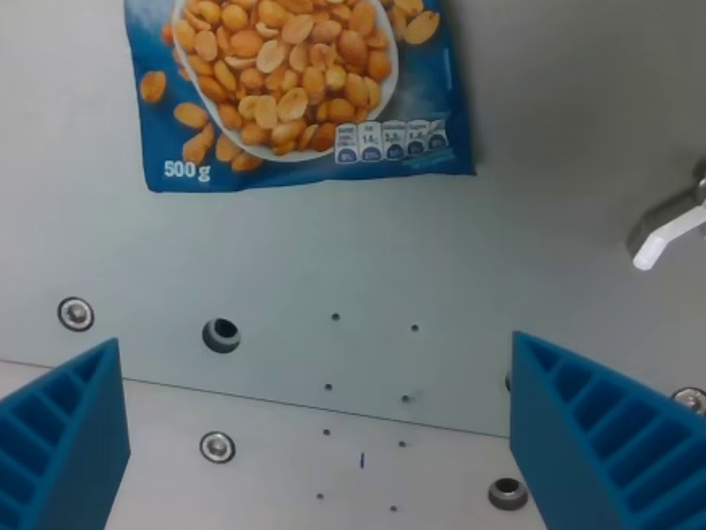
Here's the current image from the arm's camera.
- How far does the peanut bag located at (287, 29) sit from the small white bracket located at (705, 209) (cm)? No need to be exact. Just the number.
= 21
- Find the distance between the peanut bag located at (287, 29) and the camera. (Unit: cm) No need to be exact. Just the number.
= 44
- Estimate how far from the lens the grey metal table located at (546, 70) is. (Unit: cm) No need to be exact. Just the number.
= 47
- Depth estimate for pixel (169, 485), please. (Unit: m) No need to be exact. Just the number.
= 0.61
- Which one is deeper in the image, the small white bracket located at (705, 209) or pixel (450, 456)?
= pixel (450, 456)
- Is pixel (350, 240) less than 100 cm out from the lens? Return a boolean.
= true
